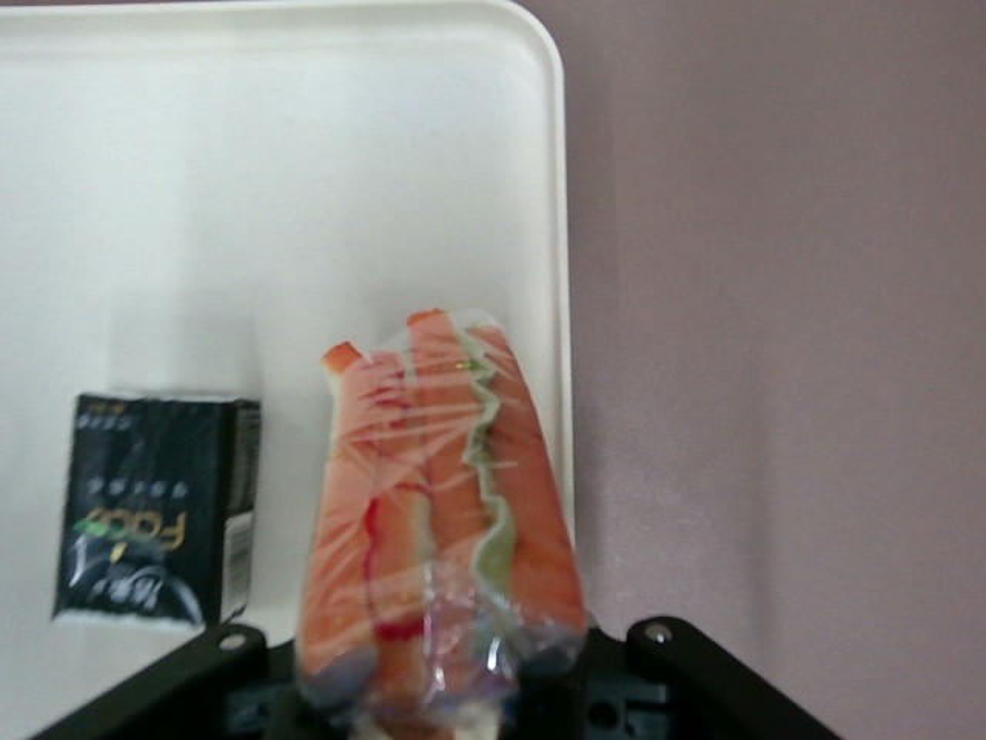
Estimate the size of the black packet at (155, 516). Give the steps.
Real size: about 6.7 cm
Edges: (149, 620), (163, 399)
Apparent size = sqrt((163 - 149)^2 + (620 - 399)^2) = 221 px
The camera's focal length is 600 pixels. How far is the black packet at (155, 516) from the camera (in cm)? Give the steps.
Distance from the camera = focal length * real size / apparent size = 600 * 6.7 / 221 = 18.2 cm
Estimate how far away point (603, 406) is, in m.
0.215
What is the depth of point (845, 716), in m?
0.206
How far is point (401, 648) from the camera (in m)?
0.083
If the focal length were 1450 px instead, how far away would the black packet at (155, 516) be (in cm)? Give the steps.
Distance from the camera = focal length * real size / apparent size = 1450 * 6.7 / 221 = 44.0 cm
